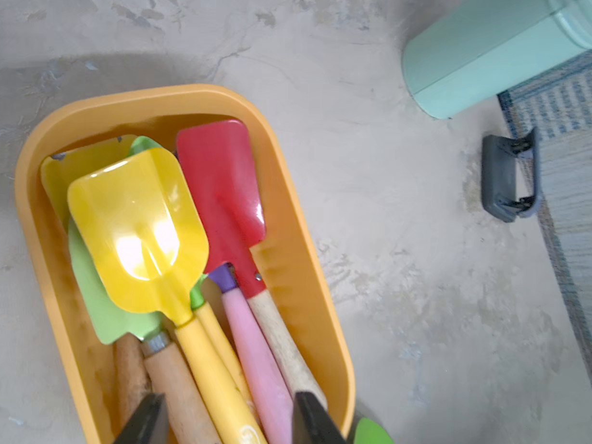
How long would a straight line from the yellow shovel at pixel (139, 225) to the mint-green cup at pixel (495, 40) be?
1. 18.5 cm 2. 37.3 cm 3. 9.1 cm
2. 37.3 cm
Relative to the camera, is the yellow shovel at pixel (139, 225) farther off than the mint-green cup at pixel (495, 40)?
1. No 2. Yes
1. No
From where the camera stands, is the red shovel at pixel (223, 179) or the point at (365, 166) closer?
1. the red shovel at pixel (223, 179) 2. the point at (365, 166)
1. the red shovel at pixel (223, 179)
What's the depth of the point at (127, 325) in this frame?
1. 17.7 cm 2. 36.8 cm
1. 17.7 cm
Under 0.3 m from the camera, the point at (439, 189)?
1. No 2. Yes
1. No
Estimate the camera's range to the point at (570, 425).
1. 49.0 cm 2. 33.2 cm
1. 49.0 cm
